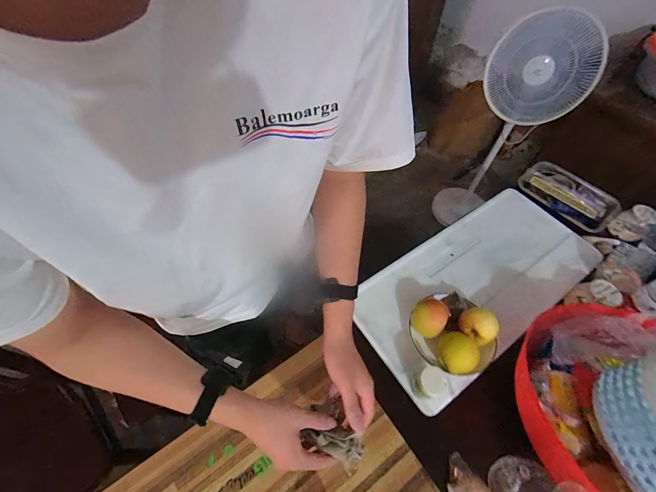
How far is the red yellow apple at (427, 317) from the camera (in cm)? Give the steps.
Edges: (441, 301), (419, 334)
True size: about 8.3 cm
Size in the image = sqrt((441 - 419)^2 + (334 - 301)^2) = 40 px
Focal length: about 290 px
Distance = focal length * true size / size in the image = 290 * 8.3 / 40 = 60.2 cm
